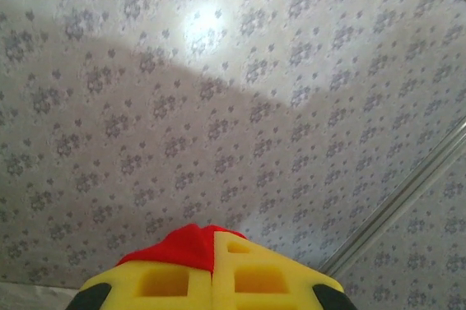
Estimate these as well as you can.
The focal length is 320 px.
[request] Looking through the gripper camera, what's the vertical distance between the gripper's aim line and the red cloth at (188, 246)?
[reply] up by 11mm
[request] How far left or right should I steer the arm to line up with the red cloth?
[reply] left by 6mm
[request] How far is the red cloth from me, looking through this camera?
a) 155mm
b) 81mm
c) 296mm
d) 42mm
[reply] b
